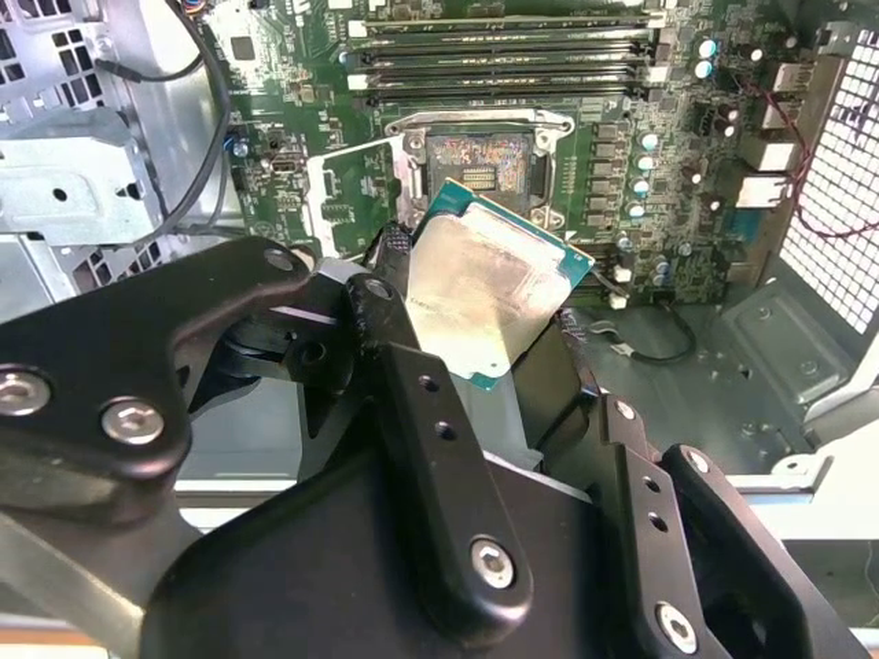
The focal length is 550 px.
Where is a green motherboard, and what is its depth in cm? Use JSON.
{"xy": [599, 117], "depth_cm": 29.2}
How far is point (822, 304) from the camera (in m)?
0.26
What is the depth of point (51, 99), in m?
0.26
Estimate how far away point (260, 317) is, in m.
0.10
